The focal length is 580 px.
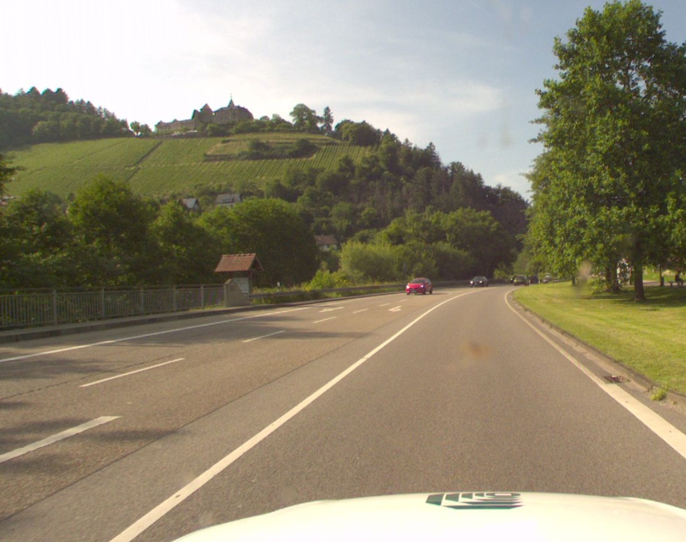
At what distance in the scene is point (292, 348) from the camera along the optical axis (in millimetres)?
13323

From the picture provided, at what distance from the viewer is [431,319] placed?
2087cm

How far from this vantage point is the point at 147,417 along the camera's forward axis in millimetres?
7125

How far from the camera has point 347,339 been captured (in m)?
15.1

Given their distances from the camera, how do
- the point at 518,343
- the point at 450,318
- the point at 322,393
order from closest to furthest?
1. the point at 322,393
2. the point at 518,343
3. the point at 450,318

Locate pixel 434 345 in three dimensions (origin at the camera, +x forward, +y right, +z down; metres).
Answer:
(12.99, 2.15, 1.68)

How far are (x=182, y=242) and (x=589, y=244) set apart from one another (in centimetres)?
4882

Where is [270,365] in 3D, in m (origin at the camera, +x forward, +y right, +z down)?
(10.88, -1.18, 1.68)

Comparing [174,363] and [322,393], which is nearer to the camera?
[322,393]

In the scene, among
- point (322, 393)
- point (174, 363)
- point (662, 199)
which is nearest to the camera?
point (322, 393)

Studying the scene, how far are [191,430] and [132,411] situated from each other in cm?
152

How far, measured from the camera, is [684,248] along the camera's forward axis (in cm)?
2305

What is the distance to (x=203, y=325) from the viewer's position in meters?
21.3

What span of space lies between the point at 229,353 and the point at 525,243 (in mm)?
28484

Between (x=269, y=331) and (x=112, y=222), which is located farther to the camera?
(x=112, y=222)

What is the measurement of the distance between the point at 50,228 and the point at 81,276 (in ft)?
13.3

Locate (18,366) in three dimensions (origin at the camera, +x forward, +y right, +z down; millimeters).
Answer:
(12182, -5772, 1743)

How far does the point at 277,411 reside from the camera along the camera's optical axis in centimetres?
709

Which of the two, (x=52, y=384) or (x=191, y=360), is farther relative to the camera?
(x=191, y=360)

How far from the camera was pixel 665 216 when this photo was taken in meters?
22.5

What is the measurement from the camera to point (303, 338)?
15.7 meters

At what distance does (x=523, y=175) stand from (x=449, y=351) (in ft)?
95.3

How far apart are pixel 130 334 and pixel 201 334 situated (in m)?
2.18
